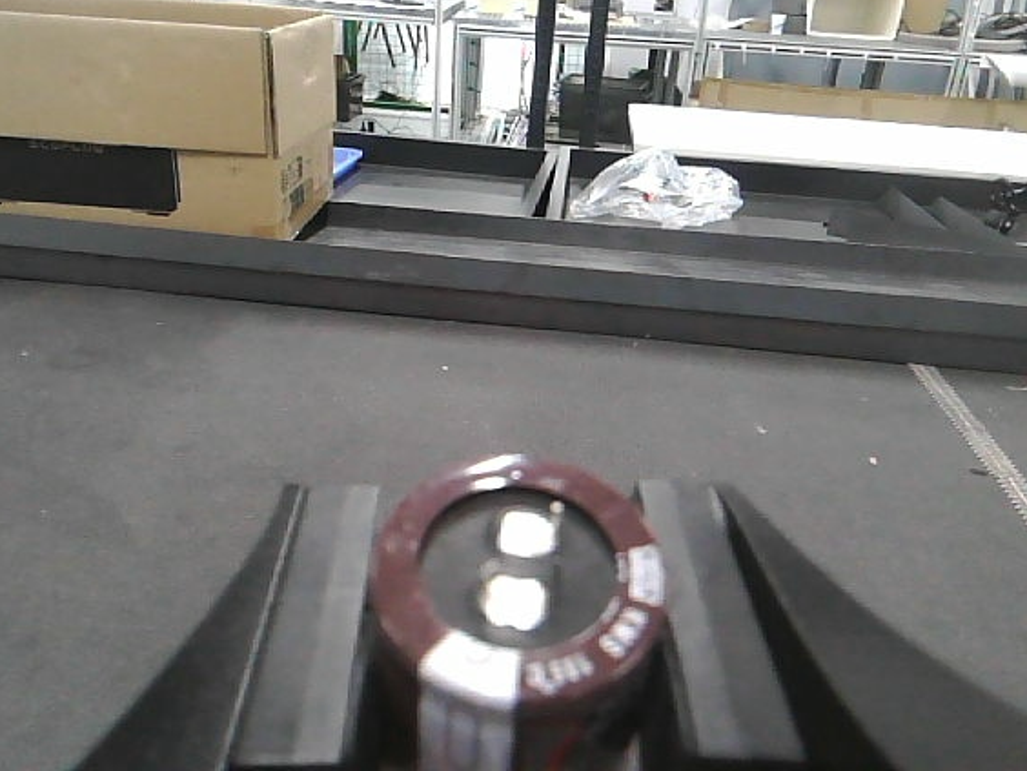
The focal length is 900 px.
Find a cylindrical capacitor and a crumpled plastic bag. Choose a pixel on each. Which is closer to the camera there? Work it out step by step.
Cylindrical capacitor: pixel (518, 607), depth ≈ 8.7 cm
Crumpled plastic bag: pixel (661, 188), depth ≈ 167.4 cm
Depths: 8.7 < 167.4
Closer to the camera: cylindrical capacitor
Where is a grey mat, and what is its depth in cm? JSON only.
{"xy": [142, 443], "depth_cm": 74.4}
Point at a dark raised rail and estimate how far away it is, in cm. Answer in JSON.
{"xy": [507, 270], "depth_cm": 96.5}
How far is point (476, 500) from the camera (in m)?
0.096
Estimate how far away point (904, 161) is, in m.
2.064
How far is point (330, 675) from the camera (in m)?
0.080
